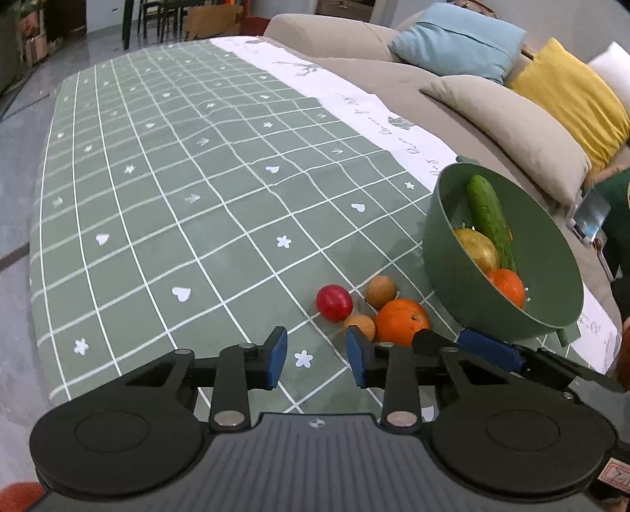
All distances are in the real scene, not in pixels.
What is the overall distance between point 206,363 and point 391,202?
28.4 centimetres

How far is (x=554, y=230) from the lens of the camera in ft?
0.844

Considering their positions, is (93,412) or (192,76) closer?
(93,412)

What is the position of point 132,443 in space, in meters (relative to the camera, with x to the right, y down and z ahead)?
(-0.039, 0.038, 0.044)

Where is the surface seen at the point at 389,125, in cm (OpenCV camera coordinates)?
(12.5, -23.5, 45.4)

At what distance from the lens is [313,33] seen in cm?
70.1

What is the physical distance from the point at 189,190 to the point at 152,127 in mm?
161

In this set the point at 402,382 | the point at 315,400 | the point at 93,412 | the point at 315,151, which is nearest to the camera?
the point at 93,412

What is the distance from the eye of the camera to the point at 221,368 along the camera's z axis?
8.5 cm

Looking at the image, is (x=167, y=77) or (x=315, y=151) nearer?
(x=315, y=151)

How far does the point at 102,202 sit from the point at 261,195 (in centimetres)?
17.5

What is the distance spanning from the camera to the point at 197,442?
5.0 centimetres

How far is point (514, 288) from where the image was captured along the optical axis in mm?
188

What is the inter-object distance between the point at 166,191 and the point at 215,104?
208mm

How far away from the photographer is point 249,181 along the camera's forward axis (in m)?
0.298

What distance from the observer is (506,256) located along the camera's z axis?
9.78 inches

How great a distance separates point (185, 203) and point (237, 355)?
0.218m

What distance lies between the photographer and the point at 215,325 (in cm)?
20.5

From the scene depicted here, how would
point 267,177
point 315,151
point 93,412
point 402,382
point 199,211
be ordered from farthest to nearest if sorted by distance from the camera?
point 315,151 > point 267,177 > point 199,211 > point 402,382 > point 93,412

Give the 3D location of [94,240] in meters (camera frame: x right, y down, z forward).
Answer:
(-0.209, -0.021, 0.219)

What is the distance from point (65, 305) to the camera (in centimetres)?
17.8

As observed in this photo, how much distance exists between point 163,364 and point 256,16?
2.916m

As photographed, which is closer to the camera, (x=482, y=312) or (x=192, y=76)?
(x=482, y=312)
